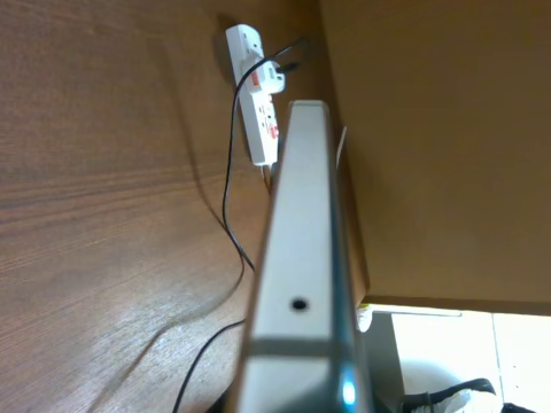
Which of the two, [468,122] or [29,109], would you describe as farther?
[468,122]

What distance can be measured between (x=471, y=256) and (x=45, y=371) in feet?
2.564

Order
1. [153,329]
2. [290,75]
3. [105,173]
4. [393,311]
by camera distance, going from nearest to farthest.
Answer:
[105,173], [153,329], [290,75], [393,311]

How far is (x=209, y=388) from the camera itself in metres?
0.451

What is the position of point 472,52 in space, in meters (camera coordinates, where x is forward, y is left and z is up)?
(0.722, -0.402, 0.315)

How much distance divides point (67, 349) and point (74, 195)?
5.08 inches

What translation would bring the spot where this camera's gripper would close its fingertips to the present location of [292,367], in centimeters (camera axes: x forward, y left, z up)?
(-3.0, 0.5, 0.6)

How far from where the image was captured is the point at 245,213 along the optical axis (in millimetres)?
546

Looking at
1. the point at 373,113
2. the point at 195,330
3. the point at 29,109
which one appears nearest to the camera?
the point at 29,109

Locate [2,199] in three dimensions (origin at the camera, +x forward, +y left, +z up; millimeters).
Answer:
(297, 203, 6)

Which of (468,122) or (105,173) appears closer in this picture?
(105,173)

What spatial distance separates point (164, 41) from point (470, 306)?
787 millimetres

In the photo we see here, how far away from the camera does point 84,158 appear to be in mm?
354

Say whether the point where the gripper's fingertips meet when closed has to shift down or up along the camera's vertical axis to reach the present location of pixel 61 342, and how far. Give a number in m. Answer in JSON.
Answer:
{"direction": "down", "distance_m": 0.077}

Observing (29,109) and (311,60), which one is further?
(311,60)

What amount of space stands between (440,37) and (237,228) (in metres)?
0.604

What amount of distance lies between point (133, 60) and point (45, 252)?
219mm

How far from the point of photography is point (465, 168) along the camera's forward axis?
0.766 meters

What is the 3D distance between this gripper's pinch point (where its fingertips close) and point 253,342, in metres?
0.029

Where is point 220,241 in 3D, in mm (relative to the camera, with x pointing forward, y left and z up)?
(496, 70, -46)

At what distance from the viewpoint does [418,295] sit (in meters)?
0.876

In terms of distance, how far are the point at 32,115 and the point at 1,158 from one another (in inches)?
1.76

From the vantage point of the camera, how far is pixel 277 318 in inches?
2.88

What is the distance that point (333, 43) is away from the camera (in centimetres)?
90.2

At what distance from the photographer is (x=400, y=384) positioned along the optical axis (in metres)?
2.641

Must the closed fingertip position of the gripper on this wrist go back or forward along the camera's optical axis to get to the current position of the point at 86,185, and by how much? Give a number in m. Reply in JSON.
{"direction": "forward", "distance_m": 0.258}

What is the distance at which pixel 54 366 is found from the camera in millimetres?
313
